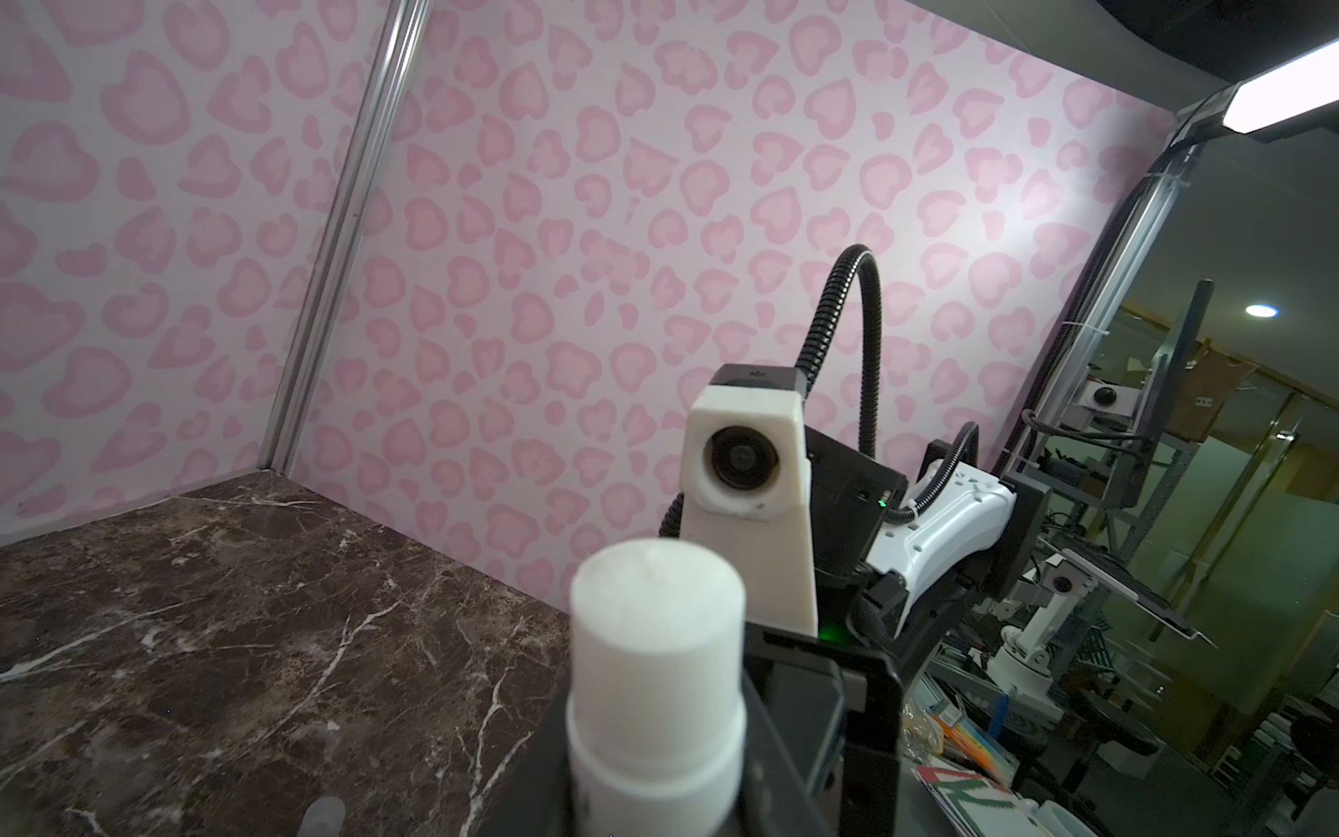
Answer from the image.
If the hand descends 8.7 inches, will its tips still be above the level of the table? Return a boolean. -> True
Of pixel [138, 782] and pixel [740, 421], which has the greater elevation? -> It's pixel [740, 421].
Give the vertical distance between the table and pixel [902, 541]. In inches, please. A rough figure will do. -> Its height is 14 inches.
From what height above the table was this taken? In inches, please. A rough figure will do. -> It's 16 inches up.
